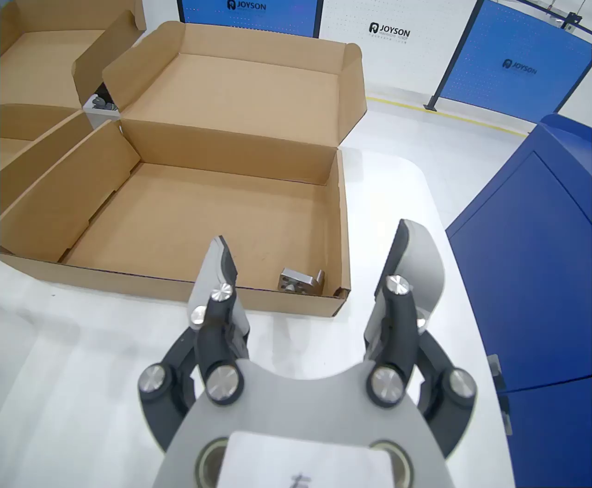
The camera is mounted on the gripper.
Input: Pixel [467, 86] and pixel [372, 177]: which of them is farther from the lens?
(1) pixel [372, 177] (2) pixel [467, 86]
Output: (2) pixel [467, 86]
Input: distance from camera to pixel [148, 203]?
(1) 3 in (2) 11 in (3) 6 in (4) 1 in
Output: (2) 11 in
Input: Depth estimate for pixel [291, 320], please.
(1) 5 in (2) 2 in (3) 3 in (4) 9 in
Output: (4) 9 in
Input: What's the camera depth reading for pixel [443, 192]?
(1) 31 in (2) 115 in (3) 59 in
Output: (3) 59 in
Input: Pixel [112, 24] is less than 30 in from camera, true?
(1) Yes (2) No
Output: (1) Yes
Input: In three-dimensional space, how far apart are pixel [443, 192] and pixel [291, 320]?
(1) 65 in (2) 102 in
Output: (1) 65 in
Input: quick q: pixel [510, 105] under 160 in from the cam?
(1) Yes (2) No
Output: (1) Yes
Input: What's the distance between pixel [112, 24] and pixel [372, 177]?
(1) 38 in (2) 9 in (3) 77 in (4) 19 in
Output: (4) 19 in
